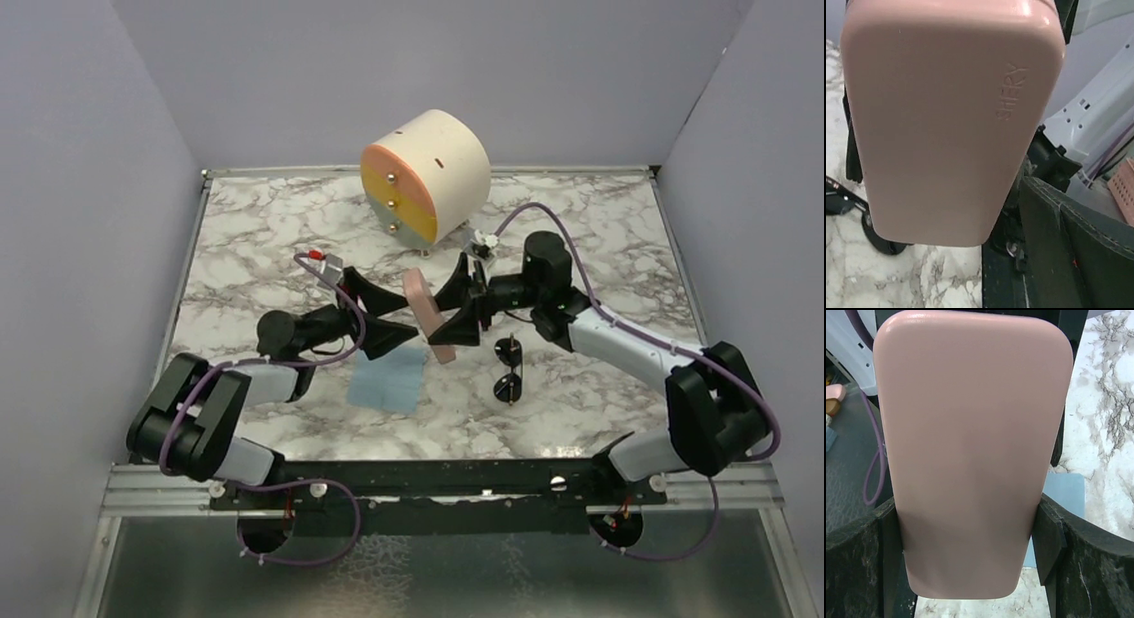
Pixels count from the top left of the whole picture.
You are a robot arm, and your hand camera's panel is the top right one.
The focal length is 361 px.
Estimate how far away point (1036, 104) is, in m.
0.118
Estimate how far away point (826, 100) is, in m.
0.565
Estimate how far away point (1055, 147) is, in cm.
48.5
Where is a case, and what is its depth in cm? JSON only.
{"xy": [951, 98], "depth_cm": 11.9}
